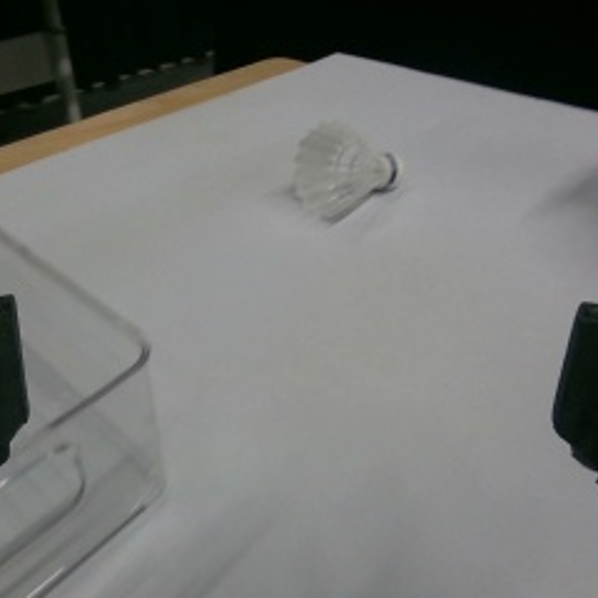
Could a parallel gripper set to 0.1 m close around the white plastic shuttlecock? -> Yes.
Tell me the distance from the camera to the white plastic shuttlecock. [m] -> Roughly 0.382 m.
